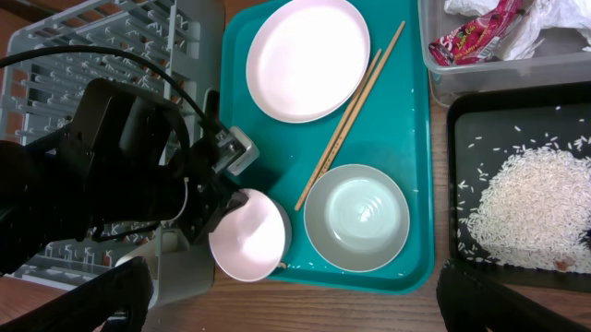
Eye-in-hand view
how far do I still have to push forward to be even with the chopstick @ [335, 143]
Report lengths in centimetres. 30.7
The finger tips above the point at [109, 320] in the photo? yes
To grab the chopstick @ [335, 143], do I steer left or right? right
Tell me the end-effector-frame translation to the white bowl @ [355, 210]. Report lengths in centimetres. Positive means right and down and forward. (7.8, 13.9, 24.9)
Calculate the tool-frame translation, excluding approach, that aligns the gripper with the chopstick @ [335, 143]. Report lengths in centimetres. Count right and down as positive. (5.5, 7.0)
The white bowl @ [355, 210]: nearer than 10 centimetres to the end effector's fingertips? no
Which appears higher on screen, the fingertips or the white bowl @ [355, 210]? the white bowl @ [355, 210]
